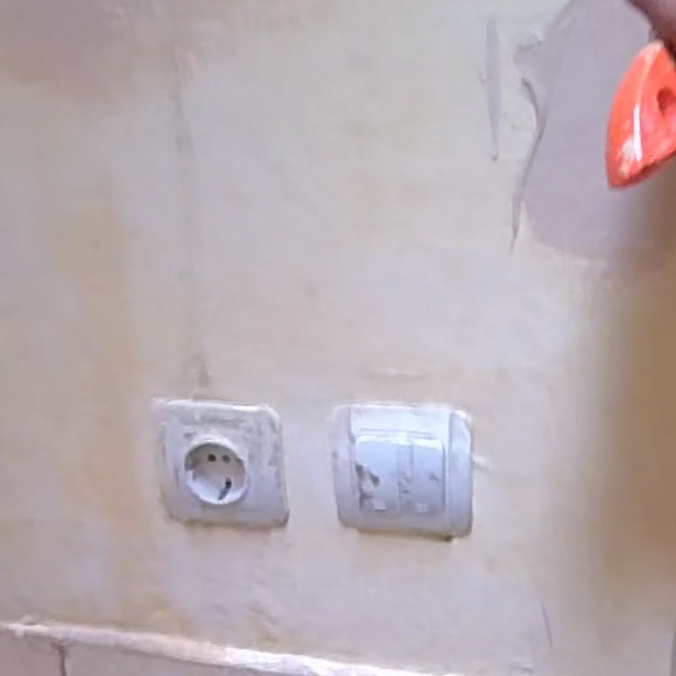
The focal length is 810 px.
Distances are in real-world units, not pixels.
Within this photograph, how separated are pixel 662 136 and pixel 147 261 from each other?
11.98 inches

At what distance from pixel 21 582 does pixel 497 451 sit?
1.112ft

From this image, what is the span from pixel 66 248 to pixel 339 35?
19.7 centimetres

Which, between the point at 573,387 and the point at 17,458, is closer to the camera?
the point at 573,387

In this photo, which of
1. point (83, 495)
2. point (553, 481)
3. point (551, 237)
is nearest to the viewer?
point (551, 237)

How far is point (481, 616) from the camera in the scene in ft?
1.611

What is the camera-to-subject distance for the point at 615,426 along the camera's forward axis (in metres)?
0.425

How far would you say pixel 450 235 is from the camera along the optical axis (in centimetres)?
41.2

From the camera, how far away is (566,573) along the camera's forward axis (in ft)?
1.523

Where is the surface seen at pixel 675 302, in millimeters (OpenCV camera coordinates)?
(168, -18, 396)

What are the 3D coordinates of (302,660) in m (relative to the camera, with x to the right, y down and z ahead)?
(-0.023, 0.210, 0.531)

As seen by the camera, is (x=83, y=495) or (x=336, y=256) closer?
(x=336, y=256)

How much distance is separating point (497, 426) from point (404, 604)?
139 mm

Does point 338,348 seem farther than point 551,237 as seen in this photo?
Yes

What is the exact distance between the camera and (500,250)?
410mm

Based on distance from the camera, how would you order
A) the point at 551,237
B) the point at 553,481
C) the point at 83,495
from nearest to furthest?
the point at 551,237, the point at 553,481, the point at 83,495

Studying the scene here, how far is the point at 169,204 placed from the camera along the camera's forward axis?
44.5 cm

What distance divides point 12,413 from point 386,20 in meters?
0.332

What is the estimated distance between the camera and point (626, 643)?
469 millimetres

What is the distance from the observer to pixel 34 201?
1.515 feet

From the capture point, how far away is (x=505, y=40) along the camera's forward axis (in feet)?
1.241

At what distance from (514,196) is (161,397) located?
0.773 ft

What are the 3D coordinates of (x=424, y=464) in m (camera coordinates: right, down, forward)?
(0.048, 0.071, 0.450)
